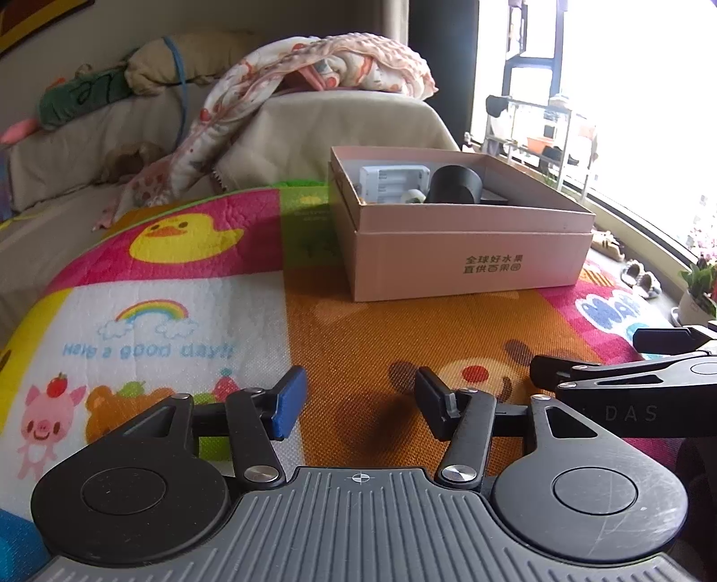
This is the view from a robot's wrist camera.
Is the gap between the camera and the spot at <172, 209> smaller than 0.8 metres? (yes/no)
Yes
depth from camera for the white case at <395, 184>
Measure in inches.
I'd say 13.6 inches.
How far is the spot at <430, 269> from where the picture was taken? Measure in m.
The camera is 0.217 metres from the spot at <430, 269>.
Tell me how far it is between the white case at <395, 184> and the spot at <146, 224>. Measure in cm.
Best guess: 28.8 centimetres.
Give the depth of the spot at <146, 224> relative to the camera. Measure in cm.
That's 32.7 centimetres.
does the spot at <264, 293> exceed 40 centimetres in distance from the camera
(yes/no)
No
